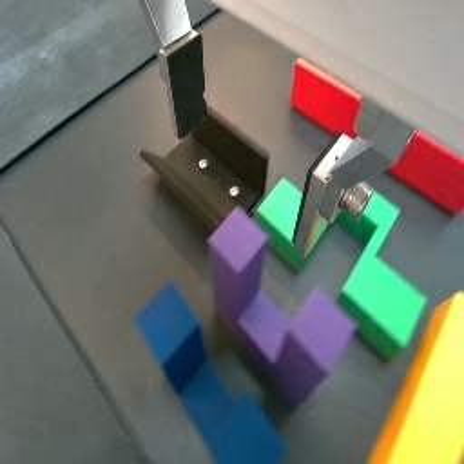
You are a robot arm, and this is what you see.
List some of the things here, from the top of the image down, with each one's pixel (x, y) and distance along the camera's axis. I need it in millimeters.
red block: [426, 165]; 317 mm
black metal bracket: [216, 169]; 353 mm
green block: [278, 212]; 295 mm
green block: [372, 229]; 295 mm
purple block: [236, 247]; 198 mm
green block: [386, 309]; 250 mm
blue block: [167, 323]; 175 mm
purple block: [298, 354]; 181 mm
blue block: [205, 397]; 216 mm
yellow block: [425, 425]; 206 mm
blue block: [245, 435]; 148 mm

